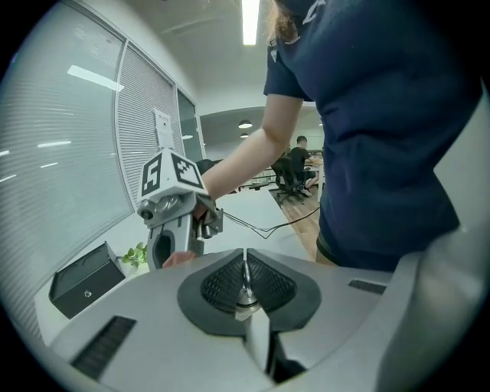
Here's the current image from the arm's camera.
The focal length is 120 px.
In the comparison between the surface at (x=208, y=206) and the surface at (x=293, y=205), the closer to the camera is the surface at (x=208, y=206).
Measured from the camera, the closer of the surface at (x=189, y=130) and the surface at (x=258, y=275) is the surface at (x=258, y=275).
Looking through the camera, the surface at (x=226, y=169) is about 23.6 cm away.
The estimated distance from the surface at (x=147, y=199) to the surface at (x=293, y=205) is 216.4 cm.
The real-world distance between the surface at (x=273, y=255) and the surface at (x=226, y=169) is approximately 18.9 cm.
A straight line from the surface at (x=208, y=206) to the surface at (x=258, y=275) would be 10.9 cm long.
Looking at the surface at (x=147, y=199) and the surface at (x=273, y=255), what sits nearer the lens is the surface at (x=273, y=255).
